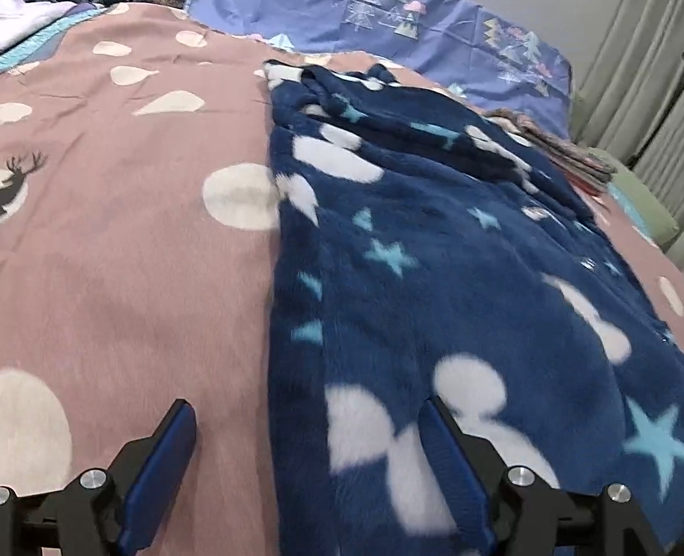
Given pixel <418, 479> and pixel <514, 83>, return the one farther from the camera. Answer: pixel <514, 83>
Tell me which of pixel <159, 392> and pixel <193, 525> sits nearer to the lens. Answer: pixel <193, 525>
Which is the more faraway one, pixel <86, 549> or pixel <583, 187>? Answer: pixel <583, 187>
